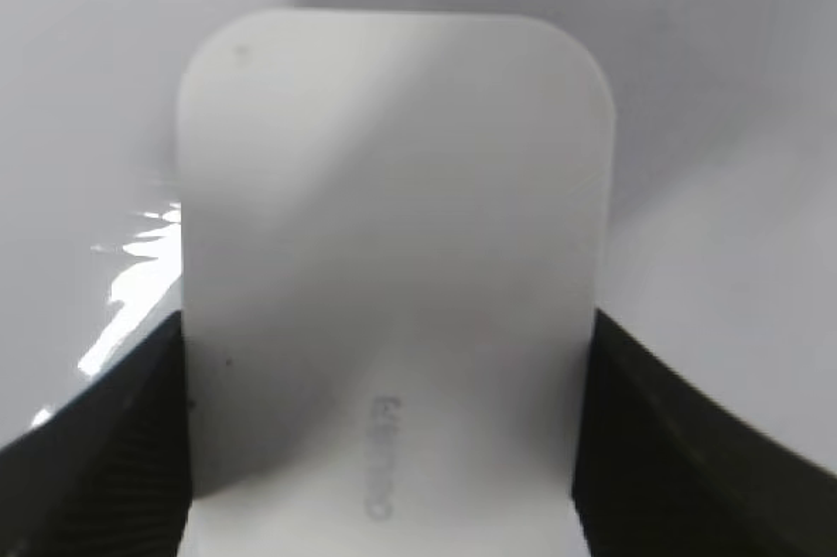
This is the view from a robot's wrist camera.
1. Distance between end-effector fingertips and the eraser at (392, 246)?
The gap is 0.029m.
